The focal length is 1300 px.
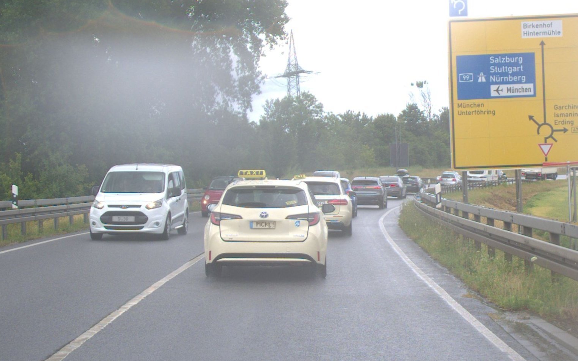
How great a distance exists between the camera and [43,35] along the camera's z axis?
6887 centimetres

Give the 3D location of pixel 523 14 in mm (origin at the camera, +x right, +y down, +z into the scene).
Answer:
(6864, -4835, 38254)

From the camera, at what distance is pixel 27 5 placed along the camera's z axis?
6887 cm

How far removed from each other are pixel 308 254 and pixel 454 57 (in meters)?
21.8

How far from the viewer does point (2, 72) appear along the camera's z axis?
69461 millimetres

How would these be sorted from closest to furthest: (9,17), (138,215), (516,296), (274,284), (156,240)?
1. (516,296)
2. (274,284)
3. (156,240)
4. (138,215)
5. (9,17)

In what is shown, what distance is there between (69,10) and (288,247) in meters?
53.2

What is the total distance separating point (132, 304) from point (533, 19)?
1012 inches

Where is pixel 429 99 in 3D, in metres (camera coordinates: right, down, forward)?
(4.17, -2.38, 38.65)

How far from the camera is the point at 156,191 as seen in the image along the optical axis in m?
30.7

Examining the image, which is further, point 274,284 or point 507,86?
point 507,86

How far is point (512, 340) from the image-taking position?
1200cm

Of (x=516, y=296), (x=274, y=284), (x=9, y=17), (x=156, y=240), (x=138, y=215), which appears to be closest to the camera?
(x=516, y=296)

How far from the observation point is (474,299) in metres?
15.8

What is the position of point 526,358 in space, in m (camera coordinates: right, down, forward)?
(2.00, 1.49, 10.96)

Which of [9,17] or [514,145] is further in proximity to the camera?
[9,17]

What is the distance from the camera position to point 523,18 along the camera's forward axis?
38249mm

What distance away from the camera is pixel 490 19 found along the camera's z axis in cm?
3836

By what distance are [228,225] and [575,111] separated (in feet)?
73.9

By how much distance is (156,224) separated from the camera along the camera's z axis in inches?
1187

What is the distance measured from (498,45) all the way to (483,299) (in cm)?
2346

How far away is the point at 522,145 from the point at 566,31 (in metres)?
3.54

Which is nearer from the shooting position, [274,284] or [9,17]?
[274,284]
